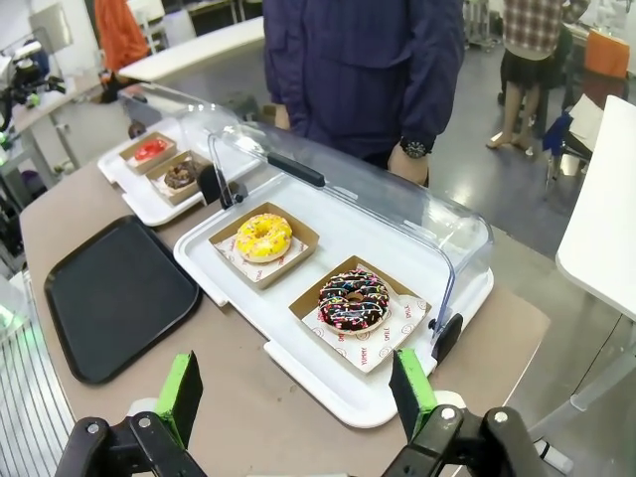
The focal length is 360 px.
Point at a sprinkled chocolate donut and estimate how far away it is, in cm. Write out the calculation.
Position in the image: (354, 298)
Edge pixels: (319, 301), (388, 301)
Size in the image = 388 - 319 = 69 px
True size ≈ 8.9 cm
Distance = focal length * true size / size in the image = 360 * 8.9 / 69 = 46.4 cm
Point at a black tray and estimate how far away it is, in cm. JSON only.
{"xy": [120, 292], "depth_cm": 56.2}
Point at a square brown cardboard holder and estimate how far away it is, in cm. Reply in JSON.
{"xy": [301, 231], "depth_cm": 58.5}
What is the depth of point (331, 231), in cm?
60.8
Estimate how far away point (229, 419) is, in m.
0.400
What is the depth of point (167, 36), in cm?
305.3
